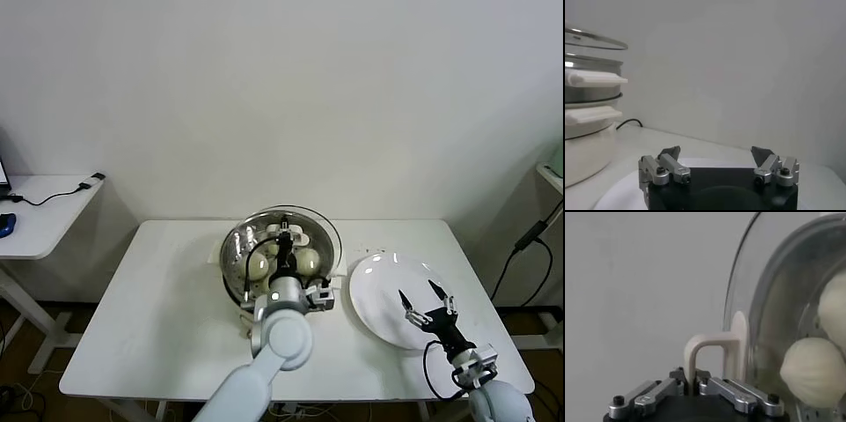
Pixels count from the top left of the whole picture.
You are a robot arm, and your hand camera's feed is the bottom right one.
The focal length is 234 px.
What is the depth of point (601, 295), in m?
0.50
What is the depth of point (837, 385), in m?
0.23
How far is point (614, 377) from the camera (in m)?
0.53
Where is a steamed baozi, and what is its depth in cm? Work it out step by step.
Pixel: (814, 372)
Edge pixels: (794, 395), (839, 350)
Apparent size = √((839 − 794)² + (395 − 350)²) = 64 px
Physical size ≈ 6.8 cm
Distance from the camera = focal length × physical size ÷ apparent size = 234 × 6.8 ÷ 64 = 24.9 cm
